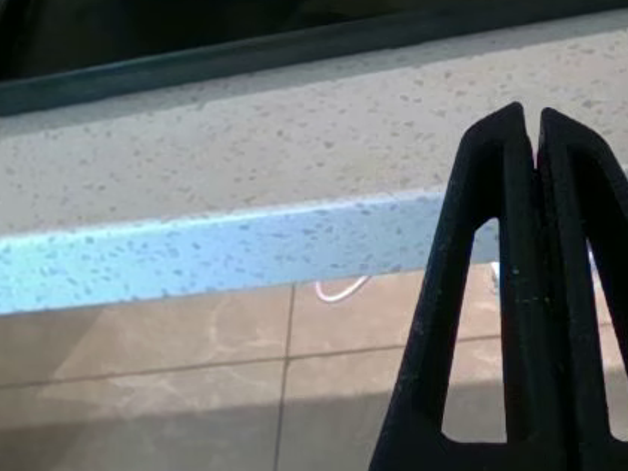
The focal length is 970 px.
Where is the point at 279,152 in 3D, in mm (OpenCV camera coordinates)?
(-12, -32, 381)

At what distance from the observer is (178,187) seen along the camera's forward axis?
0.381 meters

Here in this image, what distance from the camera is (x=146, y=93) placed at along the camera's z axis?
425mm

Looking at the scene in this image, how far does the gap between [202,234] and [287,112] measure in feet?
0.207

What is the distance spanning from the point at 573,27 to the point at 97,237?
209 millimetres

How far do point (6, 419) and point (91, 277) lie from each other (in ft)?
3.849

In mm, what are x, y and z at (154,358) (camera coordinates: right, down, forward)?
(-228, 180, 1483)

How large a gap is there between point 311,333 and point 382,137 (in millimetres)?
1079

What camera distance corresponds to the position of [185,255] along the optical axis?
379 mm

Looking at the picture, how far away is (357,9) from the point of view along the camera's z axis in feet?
1.406

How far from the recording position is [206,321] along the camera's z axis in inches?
59.09

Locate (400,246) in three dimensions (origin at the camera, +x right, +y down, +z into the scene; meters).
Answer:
(0.034, 0.004, 0.363)

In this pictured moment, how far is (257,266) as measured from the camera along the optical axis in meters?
0.379

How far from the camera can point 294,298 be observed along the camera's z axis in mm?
1483

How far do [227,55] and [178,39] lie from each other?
3.9 cm

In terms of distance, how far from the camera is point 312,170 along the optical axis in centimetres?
36.9

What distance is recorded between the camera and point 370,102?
15.27 inches
